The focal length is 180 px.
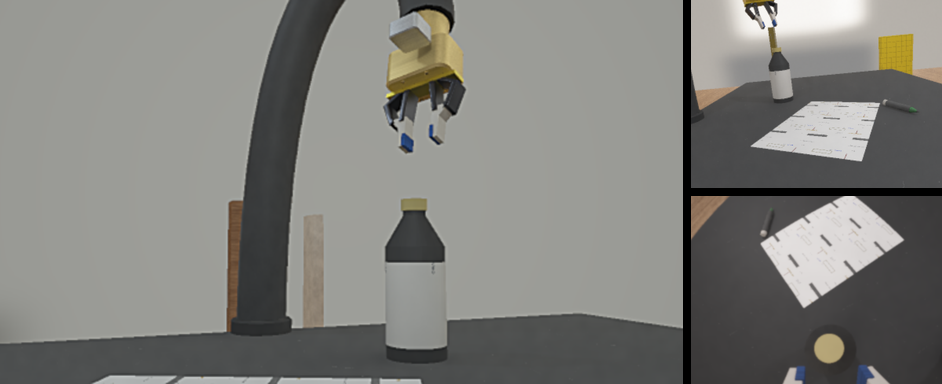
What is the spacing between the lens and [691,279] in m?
0.44

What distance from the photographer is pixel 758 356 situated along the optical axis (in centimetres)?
35.2

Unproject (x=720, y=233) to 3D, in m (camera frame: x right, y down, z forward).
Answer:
(-0.289, -0.177, 0.487)

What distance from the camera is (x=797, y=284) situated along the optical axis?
15.70 inches

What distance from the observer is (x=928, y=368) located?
1.004 ft

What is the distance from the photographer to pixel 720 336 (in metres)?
0.38

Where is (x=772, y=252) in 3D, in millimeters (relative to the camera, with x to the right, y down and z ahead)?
(-106, -94, 436)

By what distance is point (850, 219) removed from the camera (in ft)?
1.47

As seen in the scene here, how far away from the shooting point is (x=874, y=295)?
37.3 cm

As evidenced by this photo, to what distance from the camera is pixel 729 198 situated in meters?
0.55

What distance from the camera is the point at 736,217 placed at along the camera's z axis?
50.0 cm
